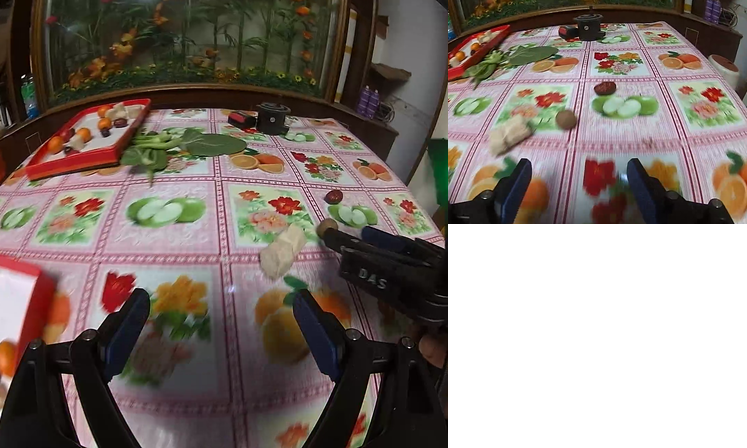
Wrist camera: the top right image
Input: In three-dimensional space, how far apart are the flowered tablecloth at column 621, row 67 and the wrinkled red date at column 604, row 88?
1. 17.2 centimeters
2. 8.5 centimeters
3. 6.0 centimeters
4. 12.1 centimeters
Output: 2.
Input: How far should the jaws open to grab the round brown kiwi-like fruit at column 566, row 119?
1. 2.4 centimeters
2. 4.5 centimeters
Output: 1.
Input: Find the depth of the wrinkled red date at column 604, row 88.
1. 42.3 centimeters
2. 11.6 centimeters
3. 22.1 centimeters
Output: 3.
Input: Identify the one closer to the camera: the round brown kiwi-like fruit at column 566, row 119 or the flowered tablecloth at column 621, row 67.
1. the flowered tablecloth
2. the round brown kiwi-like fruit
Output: 2.
